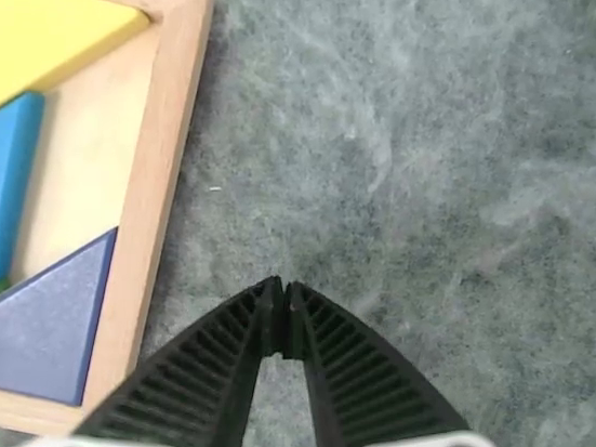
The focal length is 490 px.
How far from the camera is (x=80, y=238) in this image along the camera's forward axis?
5.29 inches

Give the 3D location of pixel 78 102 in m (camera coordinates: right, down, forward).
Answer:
(-0.057, -0.032, 0.130)

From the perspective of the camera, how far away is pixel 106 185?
13.3 centimetres

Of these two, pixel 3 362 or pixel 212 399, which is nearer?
pixel 212 399

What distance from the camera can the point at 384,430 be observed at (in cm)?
8.2

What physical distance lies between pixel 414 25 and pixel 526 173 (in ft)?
0.17

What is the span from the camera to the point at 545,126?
5.26 inches

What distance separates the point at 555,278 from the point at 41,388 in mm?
145

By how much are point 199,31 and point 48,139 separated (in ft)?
0.16

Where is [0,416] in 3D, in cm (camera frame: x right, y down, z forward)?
(-7.9, 5.1, 13.4)

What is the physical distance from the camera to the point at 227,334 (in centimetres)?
10.5

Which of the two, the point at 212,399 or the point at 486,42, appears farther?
the point at 486,42

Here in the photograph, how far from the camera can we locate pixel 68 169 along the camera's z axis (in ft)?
0.43

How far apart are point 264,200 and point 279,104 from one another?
0.087 feet

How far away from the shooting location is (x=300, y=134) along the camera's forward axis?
0.13 meters

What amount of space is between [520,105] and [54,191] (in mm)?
129

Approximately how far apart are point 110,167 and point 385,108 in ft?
0.25

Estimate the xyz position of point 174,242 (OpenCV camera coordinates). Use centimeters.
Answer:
(-3.4, 0.5, 13.7)

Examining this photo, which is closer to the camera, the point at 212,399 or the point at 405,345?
the point at 212,399

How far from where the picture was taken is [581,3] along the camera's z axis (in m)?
0.13

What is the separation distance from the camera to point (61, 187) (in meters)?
0.13
